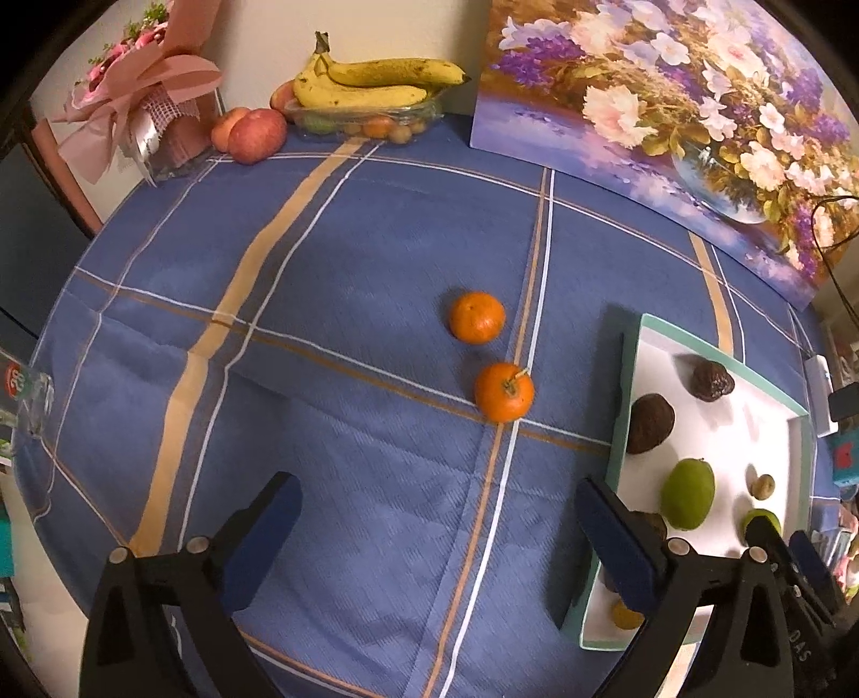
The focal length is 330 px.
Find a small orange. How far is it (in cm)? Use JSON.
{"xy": [475, 313], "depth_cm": 20.4}
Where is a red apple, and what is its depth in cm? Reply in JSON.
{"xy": [257, 137], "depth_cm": 26.9}
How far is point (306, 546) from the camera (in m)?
0.172
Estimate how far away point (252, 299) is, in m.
0.229
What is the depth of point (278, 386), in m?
0.206
